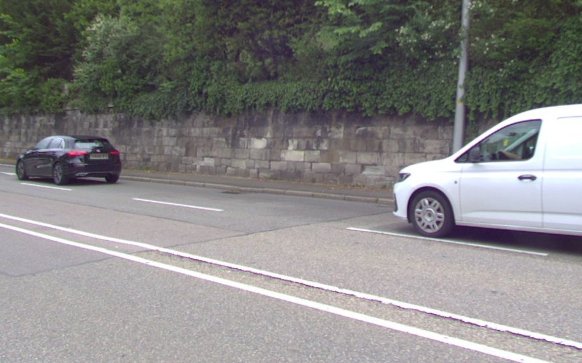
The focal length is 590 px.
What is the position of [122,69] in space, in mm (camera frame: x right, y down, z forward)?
(-6078, -3974, 21159)

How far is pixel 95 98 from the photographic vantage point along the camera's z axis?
23506 mm

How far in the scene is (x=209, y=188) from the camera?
17.5 m

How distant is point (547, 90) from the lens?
10.9 metres

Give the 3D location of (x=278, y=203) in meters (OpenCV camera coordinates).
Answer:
(-0.29, 0.51, 14.33)

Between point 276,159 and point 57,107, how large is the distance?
1365cm

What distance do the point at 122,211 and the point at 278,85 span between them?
6.58 m

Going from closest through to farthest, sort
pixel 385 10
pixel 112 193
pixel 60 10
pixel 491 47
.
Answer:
pixel 491 47, pixel 385 10, pixel 112 193, pixel 60 10

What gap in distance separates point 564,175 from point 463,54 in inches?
232

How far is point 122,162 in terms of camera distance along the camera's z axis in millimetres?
16851

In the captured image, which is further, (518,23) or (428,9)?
(428,9)

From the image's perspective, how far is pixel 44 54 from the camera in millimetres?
26469

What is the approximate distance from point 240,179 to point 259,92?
260 cm

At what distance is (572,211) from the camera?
673cm

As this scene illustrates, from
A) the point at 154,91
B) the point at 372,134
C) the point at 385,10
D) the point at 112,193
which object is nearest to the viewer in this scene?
the point at 385,10

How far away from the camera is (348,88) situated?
14.2m

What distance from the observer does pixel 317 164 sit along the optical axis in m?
15.4

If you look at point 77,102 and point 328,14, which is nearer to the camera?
point 328,14

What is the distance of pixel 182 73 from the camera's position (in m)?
19.6

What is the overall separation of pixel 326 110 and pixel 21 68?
60.4 ft

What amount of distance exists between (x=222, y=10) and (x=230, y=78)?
1989mm

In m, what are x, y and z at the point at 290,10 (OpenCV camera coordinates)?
(0.00, -4.56, 15.68)

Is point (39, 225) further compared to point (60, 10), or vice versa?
point (60, 10)
